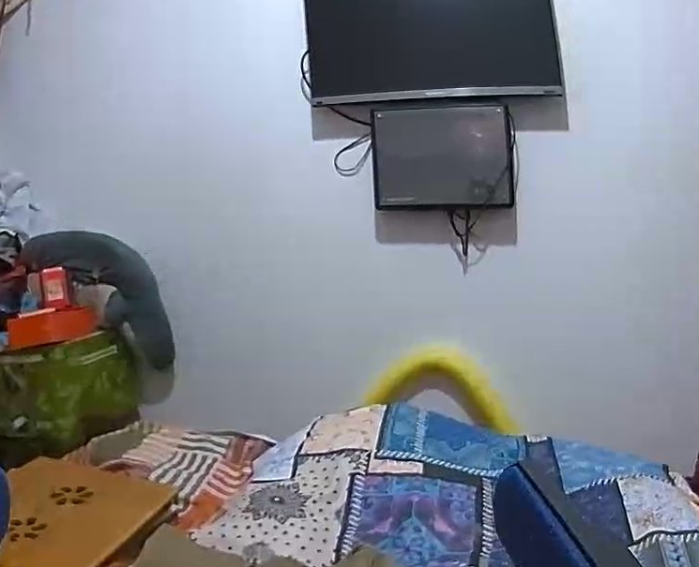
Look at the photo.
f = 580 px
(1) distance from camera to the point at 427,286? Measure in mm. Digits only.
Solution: 1686
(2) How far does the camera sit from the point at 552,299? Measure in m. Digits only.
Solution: 1.609
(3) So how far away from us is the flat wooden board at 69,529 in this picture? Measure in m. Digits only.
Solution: 0.761
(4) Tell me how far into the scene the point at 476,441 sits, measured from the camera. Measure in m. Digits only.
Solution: 0.946
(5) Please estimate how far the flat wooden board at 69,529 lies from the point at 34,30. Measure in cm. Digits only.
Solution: 195.4
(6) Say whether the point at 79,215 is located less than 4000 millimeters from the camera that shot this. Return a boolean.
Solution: true
